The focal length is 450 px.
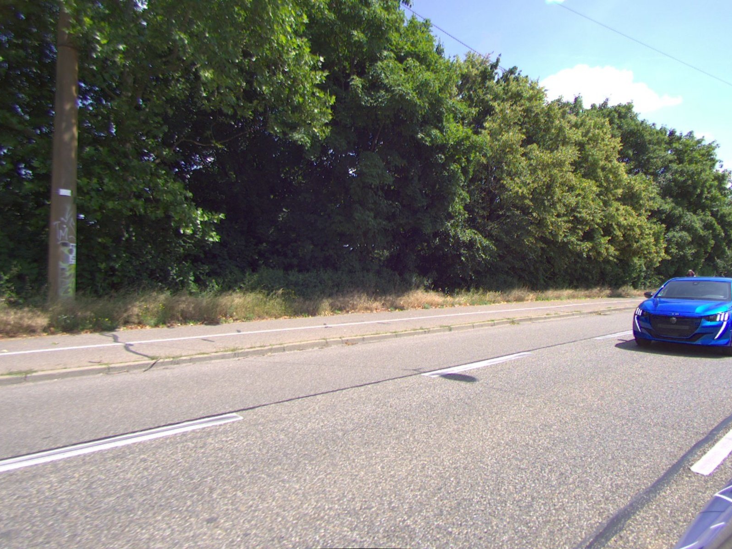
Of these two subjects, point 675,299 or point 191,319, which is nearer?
point 675,299

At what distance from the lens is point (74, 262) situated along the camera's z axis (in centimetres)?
1135

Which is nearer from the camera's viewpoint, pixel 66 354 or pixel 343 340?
pixel 66 354

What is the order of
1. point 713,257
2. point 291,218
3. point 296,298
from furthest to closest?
1. point 713,257
2. point 291,218
3. point 296,298

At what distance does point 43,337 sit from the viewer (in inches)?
338

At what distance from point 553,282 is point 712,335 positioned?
621 inches

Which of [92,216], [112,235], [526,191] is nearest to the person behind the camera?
[92,216]

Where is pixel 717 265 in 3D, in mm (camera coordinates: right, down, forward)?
(27604, -723, 35818)

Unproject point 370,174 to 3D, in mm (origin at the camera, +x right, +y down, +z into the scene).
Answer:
(143, -2894, 13610)

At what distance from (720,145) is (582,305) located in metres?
27.3

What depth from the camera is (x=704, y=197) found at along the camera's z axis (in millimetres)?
32766

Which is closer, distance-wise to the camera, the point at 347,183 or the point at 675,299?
the point at 675,299

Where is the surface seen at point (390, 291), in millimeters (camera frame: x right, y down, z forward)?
(894, 583, 16695)

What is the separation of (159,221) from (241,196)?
3932 millimetres

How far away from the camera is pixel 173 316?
10768 millimetres

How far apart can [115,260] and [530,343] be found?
10.3 metres

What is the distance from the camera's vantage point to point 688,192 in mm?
32824

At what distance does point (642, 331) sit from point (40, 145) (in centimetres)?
1405

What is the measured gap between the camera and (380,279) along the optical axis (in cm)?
1642

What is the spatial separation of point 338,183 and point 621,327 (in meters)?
9.26

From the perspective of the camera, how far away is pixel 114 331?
945 centimetres

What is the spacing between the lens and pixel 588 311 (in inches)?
677

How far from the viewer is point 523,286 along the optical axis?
22478 mm
